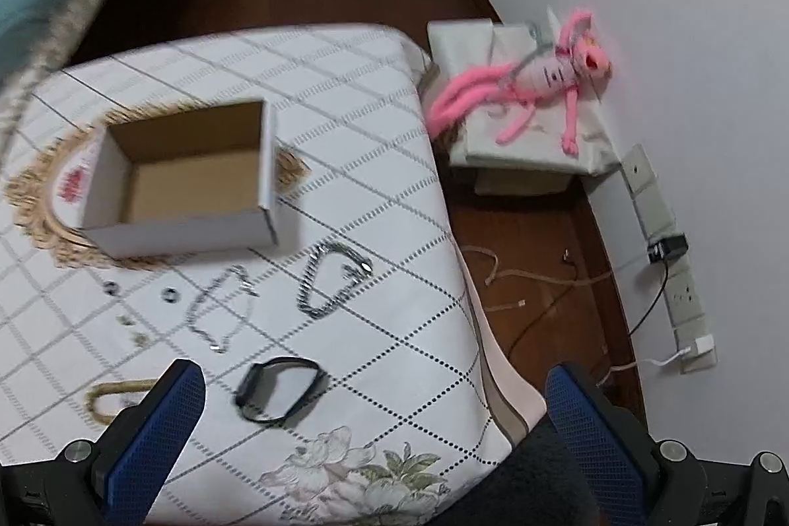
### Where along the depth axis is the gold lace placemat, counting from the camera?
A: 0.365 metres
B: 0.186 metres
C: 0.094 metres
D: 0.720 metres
A

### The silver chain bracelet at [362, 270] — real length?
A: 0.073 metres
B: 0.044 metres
A

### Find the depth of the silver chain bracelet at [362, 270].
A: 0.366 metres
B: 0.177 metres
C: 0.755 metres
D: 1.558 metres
A

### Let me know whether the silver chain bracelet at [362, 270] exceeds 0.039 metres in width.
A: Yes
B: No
A

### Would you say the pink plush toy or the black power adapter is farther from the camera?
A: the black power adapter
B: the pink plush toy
B

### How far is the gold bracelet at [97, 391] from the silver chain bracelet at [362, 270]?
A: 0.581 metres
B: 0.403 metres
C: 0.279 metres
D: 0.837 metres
C

